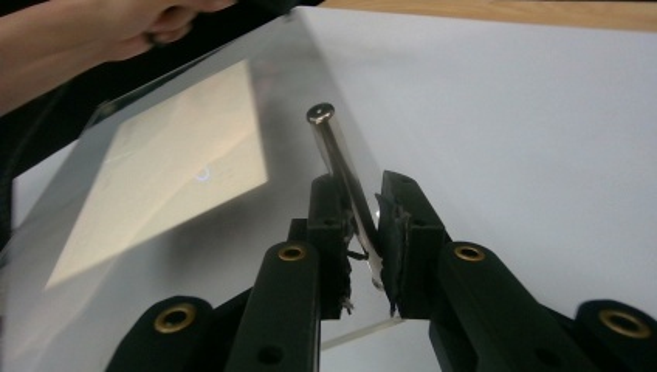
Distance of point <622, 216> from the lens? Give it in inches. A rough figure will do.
7

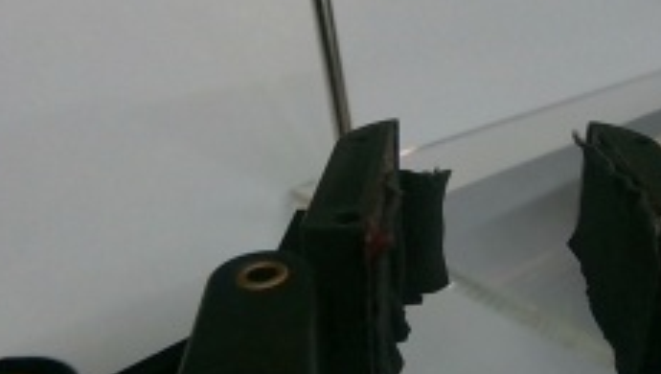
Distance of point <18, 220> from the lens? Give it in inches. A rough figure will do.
7

